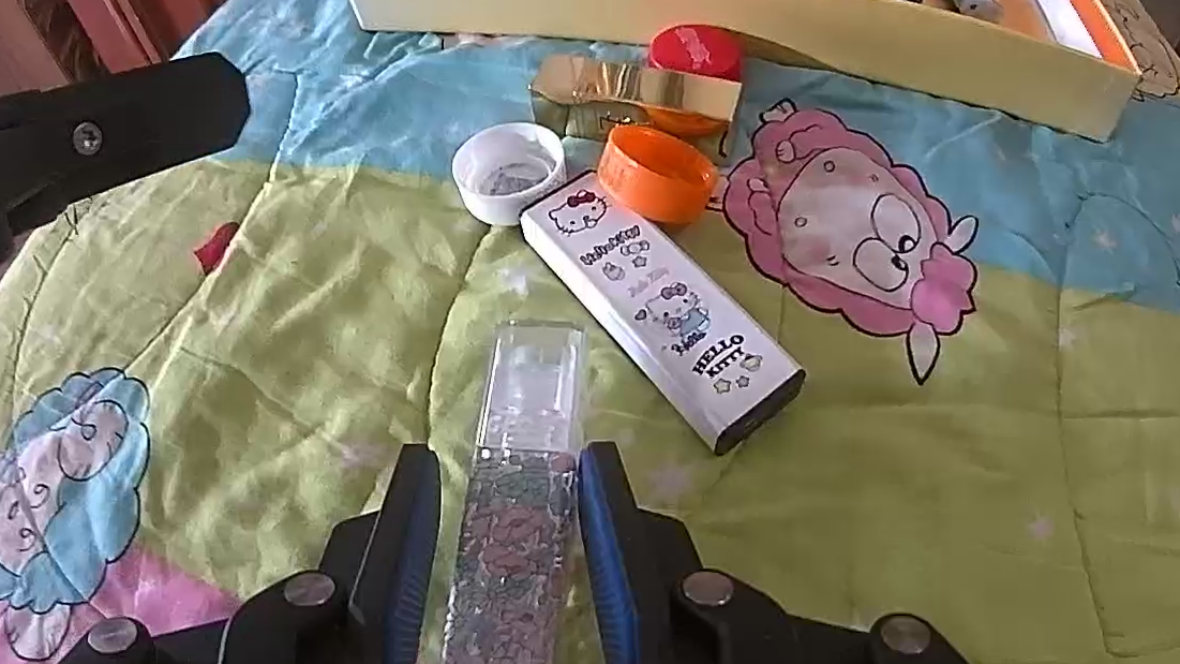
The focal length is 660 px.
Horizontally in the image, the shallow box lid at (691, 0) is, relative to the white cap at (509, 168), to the right.
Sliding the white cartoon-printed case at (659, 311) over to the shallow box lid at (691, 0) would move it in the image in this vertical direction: up.
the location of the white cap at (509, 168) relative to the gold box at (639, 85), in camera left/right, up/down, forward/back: 37 millimetres to the left, 25 millimetres down and 1 millimetre back
